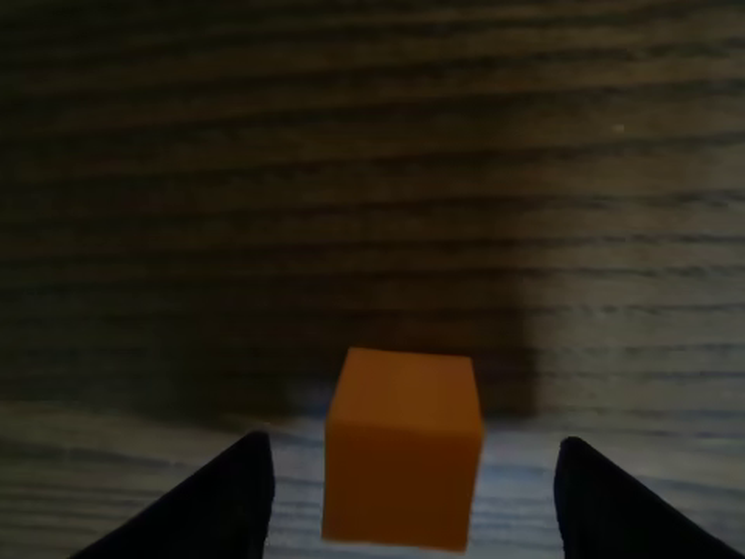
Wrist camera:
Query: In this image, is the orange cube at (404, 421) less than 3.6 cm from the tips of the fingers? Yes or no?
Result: Yes.
